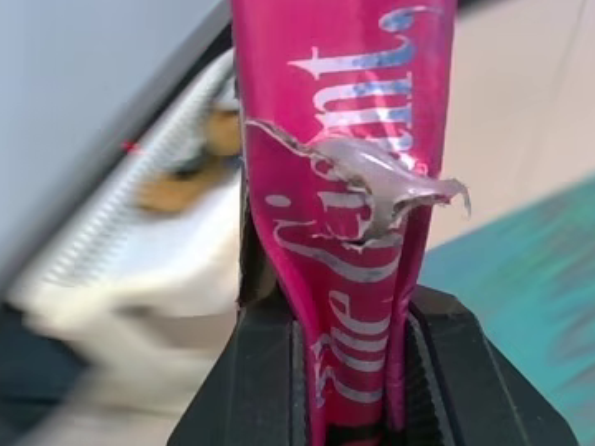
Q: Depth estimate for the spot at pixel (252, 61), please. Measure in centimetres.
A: Somewhere near 7.1 centimetres.
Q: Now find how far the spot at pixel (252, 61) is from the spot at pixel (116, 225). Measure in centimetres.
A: Just about 53.9 centimetres.
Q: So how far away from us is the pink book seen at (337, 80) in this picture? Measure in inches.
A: Maybe 2.7 inches.
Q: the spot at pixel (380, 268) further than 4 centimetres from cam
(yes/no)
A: Yes.
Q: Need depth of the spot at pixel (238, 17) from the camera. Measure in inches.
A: Somewhere near 2.8 inches.
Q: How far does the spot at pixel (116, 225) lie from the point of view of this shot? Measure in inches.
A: That's 23.1 inches.
